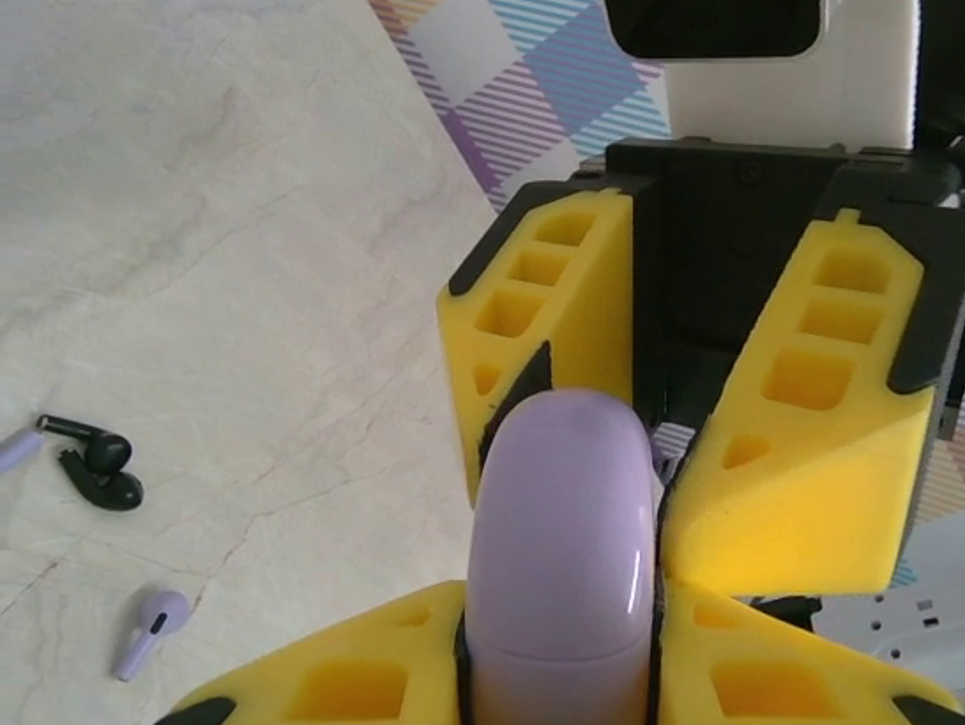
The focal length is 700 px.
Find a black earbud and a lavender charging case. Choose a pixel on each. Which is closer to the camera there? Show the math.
Black earbud: pixel (92, 465), depth ~ 25.8 cm
Lavender charging case: pixel (557, 554), depth ~ 6.7 cm
Comparison: 6.7 < 25.8
Closer to the camera: lavender charging case
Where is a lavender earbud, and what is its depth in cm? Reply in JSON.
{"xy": [151, 630], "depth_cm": 24.7}
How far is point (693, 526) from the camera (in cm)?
8.4
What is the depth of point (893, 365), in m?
0.091
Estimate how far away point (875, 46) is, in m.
0.135
